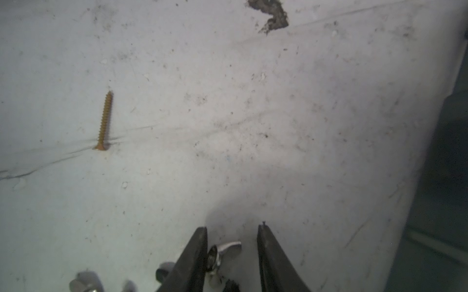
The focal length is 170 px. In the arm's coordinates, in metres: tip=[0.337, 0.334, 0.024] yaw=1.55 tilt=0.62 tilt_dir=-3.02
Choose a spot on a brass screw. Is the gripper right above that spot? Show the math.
Brass screw: pixel (100, 147)
Where the gripper would land: (230, 231)
Error right in the image ≈ -0.084 m
Error up in the image ≈ 0.048 m
Image right, in the arm's axes = (cos(yaw), sin(yaw)) = (cos(1.55), sin(1.55)) = (0.021, 1.000)
Image up, in the arm's axes = (-sin(yaw), cos(yaw)) = (-1.000, 0.021)
Move = error right × image right + error up × image up = -0.084 × (0.021, 1.000) + 0.048 × (-1.000, 0.021) = (-0.050, -0.083) m
Goal = tip + move = (0.337, 0.334) + (-0.050, -0.083) = (0.287, 0.251) m
Length of the move = √((-0.050)² + (-0.083)²) = 0.097 m
Lined up (within 0.02 m)? 0.097 ≥ 0.02, so no
